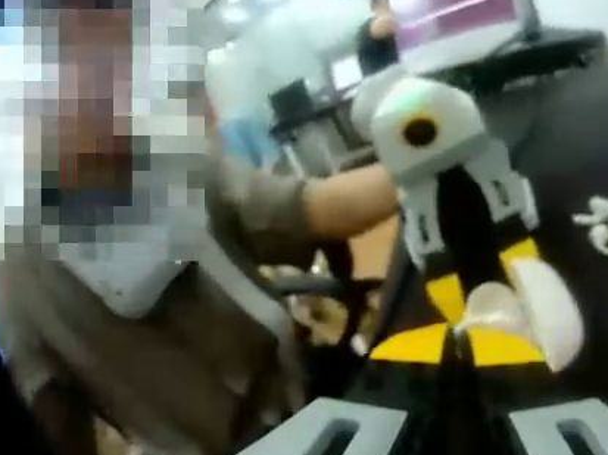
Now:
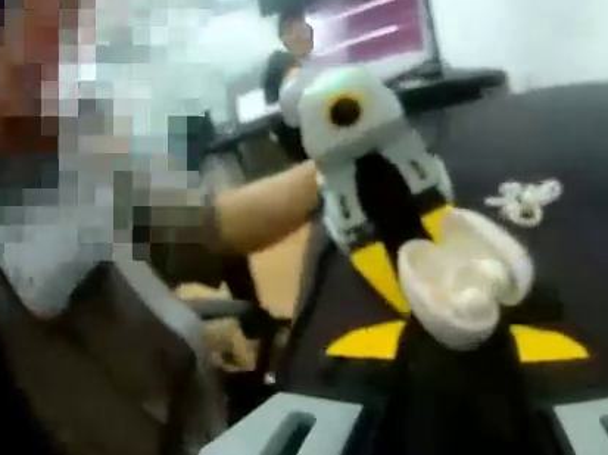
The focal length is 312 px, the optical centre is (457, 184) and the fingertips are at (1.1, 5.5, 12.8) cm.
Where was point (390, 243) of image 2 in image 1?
[466, 278]
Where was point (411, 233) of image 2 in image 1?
[486, 273]
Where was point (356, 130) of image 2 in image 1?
[434, 149]
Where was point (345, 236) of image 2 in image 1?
[423, 260]
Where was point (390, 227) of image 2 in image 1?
[467, 260]
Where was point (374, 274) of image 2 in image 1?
[446, 303]
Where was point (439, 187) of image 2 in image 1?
[522, 215]
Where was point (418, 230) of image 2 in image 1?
[495, 268]
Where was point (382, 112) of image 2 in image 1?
[461, 130]
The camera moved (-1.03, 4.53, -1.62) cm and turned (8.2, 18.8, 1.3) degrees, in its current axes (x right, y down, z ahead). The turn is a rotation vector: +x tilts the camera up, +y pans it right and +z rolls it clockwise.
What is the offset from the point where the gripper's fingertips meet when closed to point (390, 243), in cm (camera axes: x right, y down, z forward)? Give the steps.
Match in image 1: (466, 278)
Lens distortion: small
Without the rotation = (466, 278) rotated by (-8.2, -18.8, -1.3) degrees = (361, 336)
Shift in y = 336 - 243 = 93 px
Pixels from centre = 336 - 184 = 152 px
Depth = (focal length * move down - pixels from centre * move ahead) / shift = (312 * 4.53 - 152 * (-1.62)) / 93 = (1413.36 - (-246.24)) / 93 = 1659.6 / 93 = 17.8 cm
Right of the camera: about -3.9 cm
Down from the camera: about 3.5 cm
From the fingertips = (right, down, depth) - fingertips = (-3.9, 3.5, 17.8) - (1.1, 5.5, 12.8) = (-5.0, -2.0, 5.0) cm
Between the fingers? no
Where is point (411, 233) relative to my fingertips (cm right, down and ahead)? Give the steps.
Match in image 1: (486, 273)
Lens distortion: small
Without the rotation = (486, 273) rotated by (-8.2, -18.8, -1.3) degrees = (383, 327)
Shift in y = 327 - 233 = 94 px
Pixels from centre = 327 - 184 = 143 px
Depth = (focal length * move down - pixels from centre * move ahead) / shift = (312 * 4.53 - 143 * (-1.62)) / 94 = (1413.36 - (-231.66)) / 94 = 1645.02 / 94 = 17.5 cm
Right of the camera = (x - centre x) * depth / focal length = (411 - 457) * 17.5 / 312 = -2.6 cm
Down from the camera = (y - centre y) * depth / focal length = (233 - 184) * 17.5 / 312 = 2.7 cm
From the fingertips = (right, down, depth) - fingertips = (-2.6, 2.7, 17.5) - (1.1, 5.5, 12.8) = (-3.7, -2.8, 4.7) cm
Between the fingers? no
